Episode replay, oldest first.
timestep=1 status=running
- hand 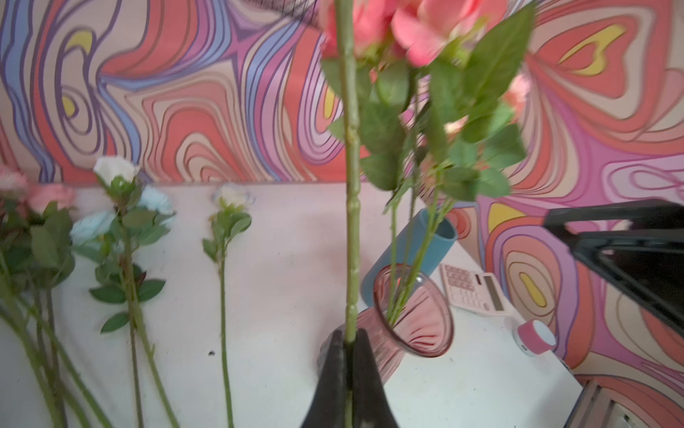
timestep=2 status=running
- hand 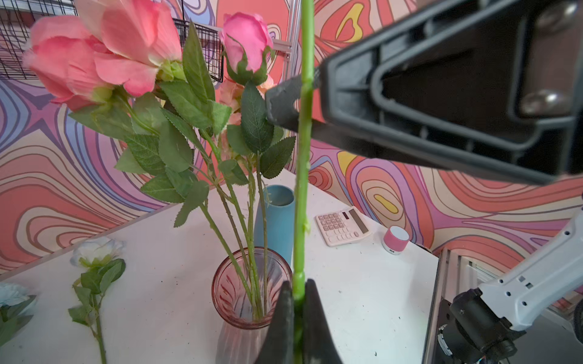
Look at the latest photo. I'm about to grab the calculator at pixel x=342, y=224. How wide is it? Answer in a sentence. Measured across, the calculator at pixel x=342, y=224 comes to 142 millimetres.
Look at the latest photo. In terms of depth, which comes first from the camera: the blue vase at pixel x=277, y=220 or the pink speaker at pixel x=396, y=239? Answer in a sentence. Out of the blue vase at pixel x=277, y=220 and the pink speaker at pixel x=396, y=239, closest to the camera is the blue vase.
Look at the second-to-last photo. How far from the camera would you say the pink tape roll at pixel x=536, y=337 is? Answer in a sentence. From the lens, the pink tape roll at pixel x=536, y=337 is about 538 millimetres away.
